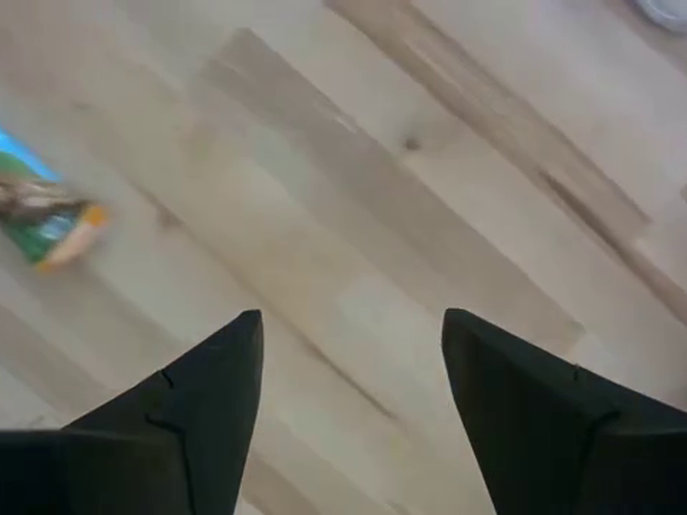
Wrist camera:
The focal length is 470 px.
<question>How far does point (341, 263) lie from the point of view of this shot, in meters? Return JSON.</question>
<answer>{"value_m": 0.224}</answer>
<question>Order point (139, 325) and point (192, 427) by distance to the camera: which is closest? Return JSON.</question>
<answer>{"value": "point (192, 427)"}</answer>
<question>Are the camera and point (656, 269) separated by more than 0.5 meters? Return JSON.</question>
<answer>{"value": false}</answer>
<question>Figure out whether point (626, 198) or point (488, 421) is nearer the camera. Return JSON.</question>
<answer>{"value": "point (488, 421)"}</answer>
